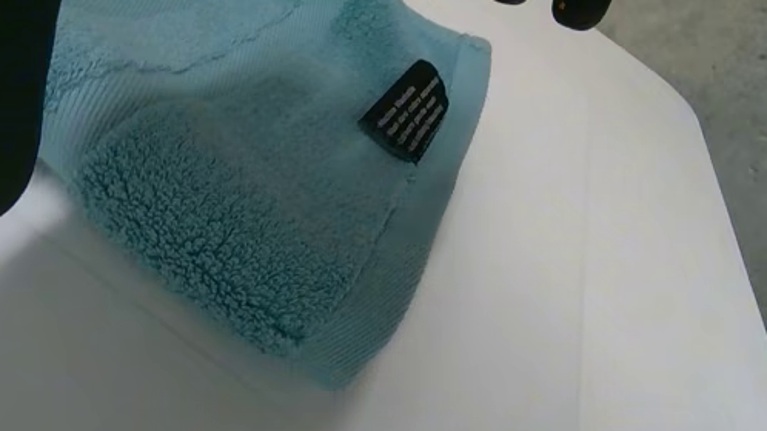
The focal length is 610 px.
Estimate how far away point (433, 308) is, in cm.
20.6
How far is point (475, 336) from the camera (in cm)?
20.7
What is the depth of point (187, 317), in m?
0.154
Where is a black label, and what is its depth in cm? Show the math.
Pixel: (404, 108)
Edges: (388, 89), (435, 133)
Size in the image = sqrt((435 - 388)^2 + (133 - 89)^2) = 64 px
Physical size ≈ 2.5 cm
Depth = focal length * physical size / size in the image = 610 * 2.5 / 64 = 23.8 cm
